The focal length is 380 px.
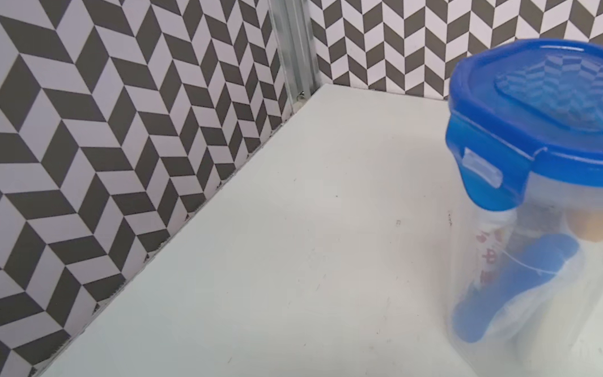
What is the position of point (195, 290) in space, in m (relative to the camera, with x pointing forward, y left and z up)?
(0.285, 0.066, -0.066)

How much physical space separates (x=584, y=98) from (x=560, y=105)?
0.01 m

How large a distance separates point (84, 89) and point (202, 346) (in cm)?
18.6

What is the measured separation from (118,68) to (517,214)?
310mm

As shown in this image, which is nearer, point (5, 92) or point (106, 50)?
point (5, 92)

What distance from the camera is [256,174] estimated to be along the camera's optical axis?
371mm

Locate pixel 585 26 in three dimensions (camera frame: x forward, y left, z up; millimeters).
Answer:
(327, -283, 156)

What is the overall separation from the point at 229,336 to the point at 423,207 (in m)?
0.16

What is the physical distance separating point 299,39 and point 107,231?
27.7 centimetres

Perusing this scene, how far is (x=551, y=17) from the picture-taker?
0.34 meters

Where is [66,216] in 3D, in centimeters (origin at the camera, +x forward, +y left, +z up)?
(31.8, 15.3, -2.0)

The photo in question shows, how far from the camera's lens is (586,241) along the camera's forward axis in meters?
0.10

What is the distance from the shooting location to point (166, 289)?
292 millimetres

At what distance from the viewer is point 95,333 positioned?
0.918 feet

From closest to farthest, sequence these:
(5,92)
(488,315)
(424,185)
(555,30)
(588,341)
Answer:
(488,315), (588,341), (5,92), (424,185), (555,30)

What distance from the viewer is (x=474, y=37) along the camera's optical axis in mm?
390

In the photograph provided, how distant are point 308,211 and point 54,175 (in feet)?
0.54

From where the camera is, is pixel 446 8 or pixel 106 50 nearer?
pixel 106 50

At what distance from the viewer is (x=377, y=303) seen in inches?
9.43

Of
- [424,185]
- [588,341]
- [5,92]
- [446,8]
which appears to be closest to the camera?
[588,341]

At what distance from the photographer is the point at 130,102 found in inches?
13.67

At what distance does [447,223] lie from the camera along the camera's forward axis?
0.28 m

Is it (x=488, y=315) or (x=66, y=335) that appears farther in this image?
(x=66, y=335)
